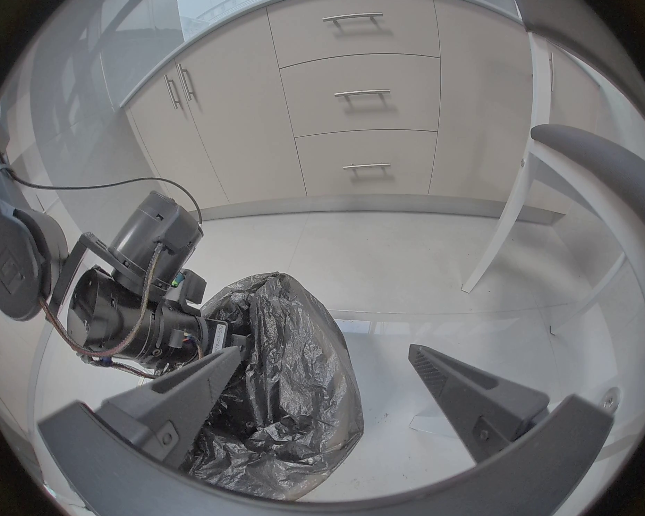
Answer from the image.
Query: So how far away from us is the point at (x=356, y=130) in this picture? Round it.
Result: 47 cm.
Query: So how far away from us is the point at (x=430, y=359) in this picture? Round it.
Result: 7 cm.
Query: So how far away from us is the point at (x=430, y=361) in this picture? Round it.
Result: 7 cm.
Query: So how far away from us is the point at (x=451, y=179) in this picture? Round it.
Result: 51 cm.
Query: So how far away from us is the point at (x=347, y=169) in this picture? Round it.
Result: 57 cm.
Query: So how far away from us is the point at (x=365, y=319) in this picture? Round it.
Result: 43 cm.
